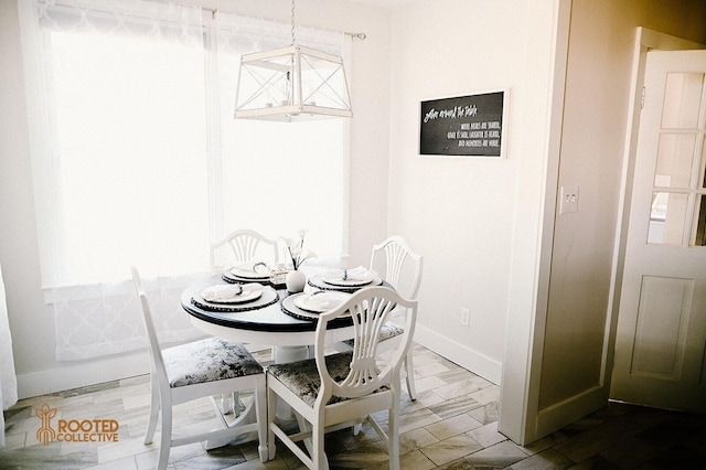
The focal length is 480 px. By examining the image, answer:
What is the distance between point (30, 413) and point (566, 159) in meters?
3.22

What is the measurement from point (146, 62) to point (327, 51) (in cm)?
128

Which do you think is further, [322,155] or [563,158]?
[322,155]

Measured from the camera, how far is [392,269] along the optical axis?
312 centimetres

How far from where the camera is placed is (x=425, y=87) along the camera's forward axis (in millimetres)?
3592

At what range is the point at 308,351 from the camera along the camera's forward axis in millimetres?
2645

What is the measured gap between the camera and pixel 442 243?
355cm

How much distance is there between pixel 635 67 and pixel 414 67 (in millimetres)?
1607

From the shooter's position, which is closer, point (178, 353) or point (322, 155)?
point (178, 353)

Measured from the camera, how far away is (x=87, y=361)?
3.02m

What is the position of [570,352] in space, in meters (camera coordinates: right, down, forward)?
(1.20, 0.65, 2.62)

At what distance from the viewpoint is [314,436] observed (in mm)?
1936

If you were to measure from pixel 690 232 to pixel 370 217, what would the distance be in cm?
221

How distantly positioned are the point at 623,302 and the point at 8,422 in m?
3.56

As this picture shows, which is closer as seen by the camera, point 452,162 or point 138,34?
point 138,34

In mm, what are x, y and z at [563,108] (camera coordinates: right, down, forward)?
(1005, -604, 2271)

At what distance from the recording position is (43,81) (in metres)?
2.67

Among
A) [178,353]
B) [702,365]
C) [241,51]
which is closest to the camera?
[178,353]

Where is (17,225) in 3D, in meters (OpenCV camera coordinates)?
(-1.93, -0.05, 2.73)

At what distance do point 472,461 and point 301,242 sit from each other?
4.55 feet

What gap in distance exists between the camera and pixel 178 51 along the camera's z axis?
9.86 ft

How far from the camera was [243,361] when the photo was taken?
2.27 meters

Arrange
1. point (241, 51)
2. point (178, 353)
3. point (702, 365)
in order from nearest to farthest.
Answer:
point (178, 353) < point (702, 365) < point (241, 51)
